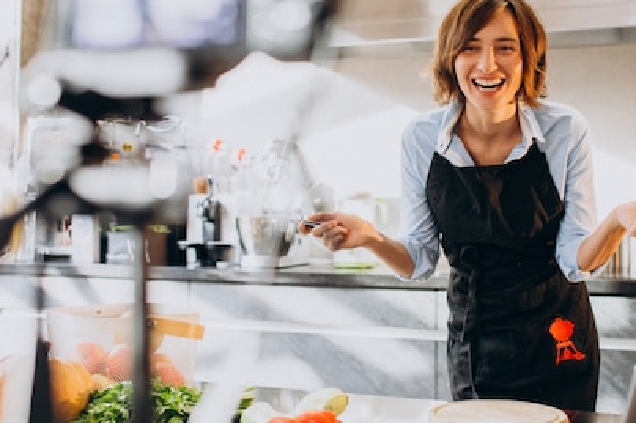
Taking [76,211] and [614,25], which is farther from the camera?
[614,25]

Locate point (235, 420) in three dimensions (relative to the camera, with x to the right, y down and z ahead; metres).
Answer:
(-0.12, 0.30, 1.24)

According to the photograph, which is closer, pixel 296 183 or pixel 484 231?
pixel 484 231

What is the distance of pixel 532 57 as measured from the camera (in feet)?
5.70

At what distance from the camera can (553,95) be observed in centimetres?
307

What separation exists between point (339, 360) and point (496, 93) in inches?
49.4

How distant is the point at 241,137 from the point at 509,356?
6.35 ft

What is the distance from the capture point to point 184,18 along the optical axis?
25 centimetres

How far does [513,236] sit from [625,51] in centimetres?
148

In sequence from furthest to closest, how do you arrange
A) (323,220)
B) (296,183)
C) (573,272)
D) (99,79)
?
(296,183)
(573,272)
(323,220)
(99,79)

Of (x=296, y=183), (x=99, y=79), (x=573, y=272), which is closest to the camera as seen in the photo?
(x=99, y=79)

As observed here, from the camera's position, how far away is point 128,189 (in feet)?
0.88

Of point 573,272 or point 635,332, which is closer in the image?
point 573,272

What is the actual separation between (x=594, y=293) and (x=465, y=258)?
74 centimetres

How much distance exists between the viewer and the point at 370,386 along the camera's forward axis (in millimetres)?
2639

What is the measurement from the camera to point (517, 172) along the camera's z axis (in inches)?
71.7

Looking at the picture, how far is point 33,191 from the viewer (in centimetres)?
25

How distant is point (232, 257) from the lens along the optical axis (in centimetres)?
325

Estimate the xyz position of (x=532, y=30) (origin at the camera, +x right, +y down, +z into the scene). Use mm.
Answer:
(442, -373, 1742)

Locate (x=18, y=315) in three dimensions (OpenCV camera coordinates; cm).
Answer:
(-10, 3, 29)

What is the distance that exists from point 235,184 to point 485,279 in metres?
1.66

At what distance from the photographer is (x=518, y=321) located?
1792 millimetres

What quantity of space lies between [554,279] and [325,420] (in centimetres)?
90
